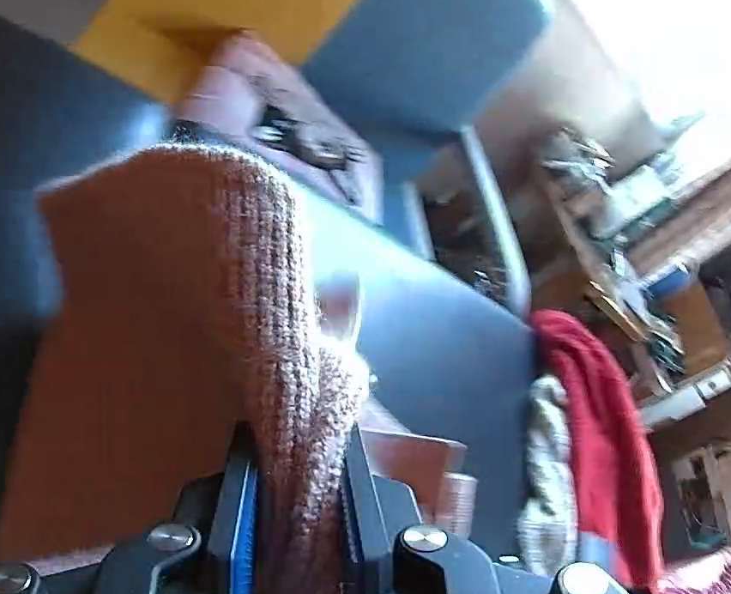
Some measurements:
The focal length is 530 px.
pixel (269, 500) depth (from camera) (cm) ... 9.8
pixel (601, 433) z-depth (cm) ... 62.6
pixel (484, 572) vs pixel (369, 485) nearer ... pixel (484, 572)
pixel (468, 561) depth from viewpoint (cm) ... 7.2
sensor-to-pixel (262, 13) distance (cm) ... 84.2
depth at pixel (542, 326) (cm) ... 73.3
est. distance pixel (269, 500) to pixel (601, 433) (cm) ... 63.8
